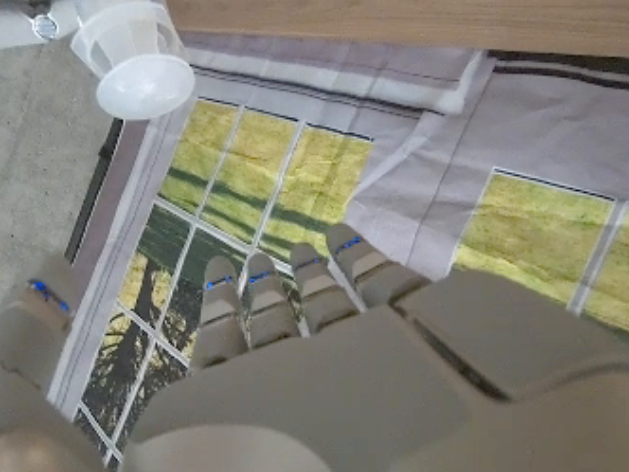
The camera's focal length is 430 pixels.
**How far from the camera would you say the spot at pixel (593, 266) is? Answer in a sentence.**
I'd estimate 17.1 inches.

**Looking at this photo, what's the depth of the spot at pixel (160, 330)? Answer in a sentence.**
The camera is 27.6 inches from the spot at pixel (160, 330).

**depth check: the spot at pixel (478, 110) vs the spot at pixel (326, 105), which is farther
Tell me briefly.**
The spot at pixel (326, 105).

**Between the spot at pixel (440, 192) and the spot at pixel (201, 129), what's closest to the camera? Tell me briefly.**
Going with the spot at pixel (440, 192).

**In the actual world, the spot at pixel (326, 105) is how far from the spot at pixel (258, 107)? Answer in a sentence.**
I get 5.0 inches.

